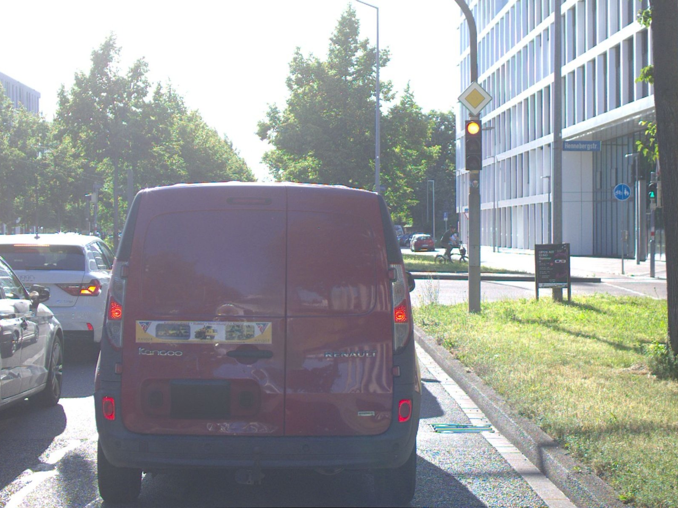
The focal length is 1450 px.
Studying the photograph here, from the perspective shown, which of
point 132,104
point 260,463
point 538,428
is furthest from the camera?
point 132,104

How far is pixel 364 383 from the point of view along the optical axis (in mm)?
7517

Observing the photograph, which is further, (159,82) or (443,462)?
(159,82)

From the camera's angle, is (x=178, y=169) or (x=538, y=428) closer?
(x=538, y=428)

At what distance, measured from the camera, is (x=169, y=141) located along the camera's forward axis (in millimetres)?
68420

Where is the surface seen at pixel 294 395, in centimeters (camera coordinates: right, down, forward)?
(-23, 72, 749)

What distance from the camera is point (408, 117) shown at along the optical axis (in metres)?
66.2

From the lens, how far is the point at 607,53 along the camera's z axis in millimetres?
71017

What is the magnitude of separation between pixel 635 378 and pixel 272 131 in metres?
56.9

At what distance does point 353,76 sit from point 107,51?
11860 millimetres

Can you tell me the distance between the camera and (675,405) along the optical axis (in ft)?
38.0

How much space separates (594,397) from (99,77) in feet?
194

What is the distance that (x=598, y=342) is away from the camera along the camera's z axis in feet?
59.4

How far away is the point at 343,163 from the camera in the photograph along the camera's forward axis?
6713 cm

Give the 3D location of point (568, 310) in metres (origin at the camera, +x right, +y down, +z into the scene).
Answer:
(3.87, 0.95, 24.61)

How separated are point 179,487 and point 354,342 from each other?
1.54 meters

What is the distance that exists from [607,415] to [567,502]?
2.50 meters

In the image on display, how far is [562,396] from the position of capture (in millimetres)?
12035

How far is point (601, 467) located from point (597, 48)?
227 ft

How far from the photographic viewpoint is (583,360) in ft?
50.4

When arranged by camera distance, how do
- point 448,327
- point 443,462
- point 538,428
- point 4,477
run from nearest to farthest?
point 4,477 < point 443,462 < point 538,428 < point 448,327

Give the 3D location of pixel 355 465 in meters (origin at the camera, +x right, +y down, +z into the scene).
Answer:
(0.08, 1.08, 7.44)

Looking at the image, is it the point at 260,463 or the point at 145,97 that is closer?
the point at 260,463
